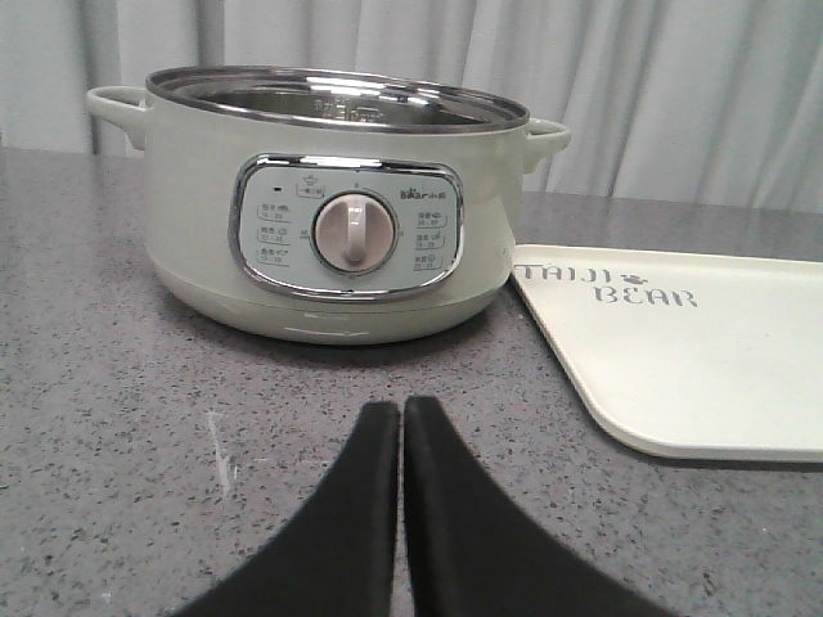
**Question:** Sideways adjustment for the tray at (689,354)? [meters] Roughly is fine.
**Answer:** Right: 0.19 m.

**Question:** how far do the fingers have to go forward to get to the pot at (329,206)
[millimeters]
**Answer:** About 199 mm.

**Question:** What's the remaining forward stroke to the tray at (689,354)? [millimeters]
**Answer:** About 255 mm.

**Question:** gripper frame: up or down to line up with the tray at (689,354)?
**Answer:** Down.

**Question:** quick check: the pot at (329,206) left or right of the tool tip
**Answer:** Left.

